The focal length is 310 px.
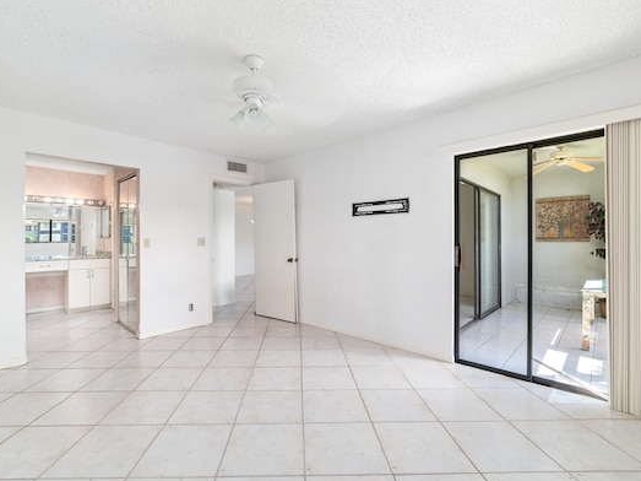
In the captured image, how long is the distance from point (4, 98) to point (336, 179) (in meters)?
3.42

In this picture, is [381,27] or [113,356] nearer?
[381,27]

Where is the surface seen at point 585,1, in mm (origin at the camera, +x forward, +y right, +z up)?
(1749, 1419, 1285)

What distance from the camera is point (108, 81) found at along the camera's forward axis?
2376mm

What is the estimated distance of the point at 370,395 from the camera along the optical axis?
97.9 inches

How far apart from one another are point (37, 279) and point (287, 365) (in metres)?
4.77

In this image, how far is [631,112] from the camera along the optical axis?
7.33ft

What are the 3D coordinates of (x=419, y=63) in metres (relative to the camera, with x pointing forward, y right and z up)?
(2.28, 0.71, 1.28)

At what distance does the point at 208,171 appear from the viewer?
4410 mm

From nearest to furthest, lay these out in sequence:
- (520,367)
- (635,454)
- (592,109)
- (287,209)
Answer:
(635,454), (592,109), (520,367), (287,209)

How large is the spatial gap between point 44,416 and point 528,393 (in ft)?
11.9

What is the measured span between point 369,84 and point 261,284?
3.39m

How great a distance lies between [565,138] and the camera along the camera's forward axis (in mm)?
2605

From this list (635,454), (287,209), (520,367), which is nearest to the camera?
(635,454)

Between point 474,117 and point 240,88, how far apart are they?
2182 mm

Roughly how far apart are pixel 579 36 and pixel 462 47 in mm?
681

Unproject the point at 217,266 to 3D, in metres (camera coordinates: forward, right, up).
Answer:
(5.79, -1.97, -0.50)

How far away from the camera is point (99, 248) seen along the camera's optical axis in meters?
5.67

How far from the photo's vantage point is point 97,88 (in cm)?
248

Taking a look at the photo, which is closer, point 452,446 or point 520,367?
point 452,446

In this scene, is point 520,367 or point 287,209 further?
point 287,209

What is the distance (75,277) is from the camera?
4.92m

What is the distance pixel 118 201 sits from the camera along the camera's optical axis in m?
4.43
